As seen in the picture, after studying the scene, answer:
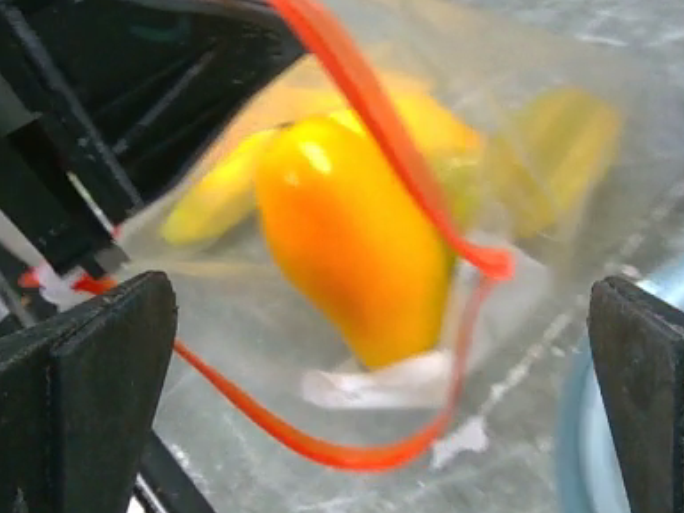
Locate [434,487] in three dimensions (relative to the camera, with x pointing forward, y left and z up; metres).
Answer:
(0.372, -0.049, -0.121)

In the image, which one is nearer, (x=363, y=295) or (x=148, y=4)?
(x=148, y=4)

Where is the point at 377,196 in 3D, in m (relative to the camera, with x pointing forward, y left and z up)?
(0.308, -0.016, 0.027)

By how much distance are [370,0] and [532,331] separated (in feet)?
0.83

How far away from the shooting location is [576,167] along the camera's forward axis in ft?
1.30

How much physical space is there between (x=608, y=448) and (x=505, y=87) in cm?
28.0

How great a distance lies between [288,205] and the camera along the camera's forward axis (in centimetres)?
30.9

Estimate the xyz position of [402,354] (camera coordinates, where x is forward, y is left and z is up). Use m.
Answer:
(0.352, -0.031, -0.048)

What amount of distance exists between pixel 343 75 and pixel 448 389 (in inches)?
9.10

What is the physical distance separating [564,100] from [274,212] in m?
0.21

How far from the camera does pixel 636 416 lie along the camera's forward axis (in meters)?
0.12

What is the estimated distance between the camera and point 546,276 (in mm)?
385

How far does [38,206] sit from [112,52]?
41 mm

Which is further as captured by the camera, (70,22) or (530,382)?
(530,382)

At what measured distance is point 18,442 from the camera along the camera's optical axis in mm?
96

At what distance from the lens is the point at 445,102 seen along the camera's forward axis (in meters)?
0.43

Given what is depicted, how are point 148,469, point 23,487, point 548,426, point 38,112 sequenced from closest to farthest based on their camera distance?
point 23,487
point 38,112
point 548,426
point 148,469

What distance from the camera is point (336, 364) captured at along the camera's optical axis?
0.41m

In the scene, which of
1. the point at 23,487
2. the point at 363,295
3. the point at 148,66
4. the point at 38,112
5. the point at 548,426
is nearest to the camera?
the point at 23,487

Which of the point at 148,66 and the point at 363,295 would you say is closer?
the point at 148,66

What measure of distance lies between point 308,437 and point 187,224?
0.501ft

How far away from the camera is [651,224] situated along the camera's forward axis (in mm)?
375

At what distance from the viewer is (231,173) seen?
429mm
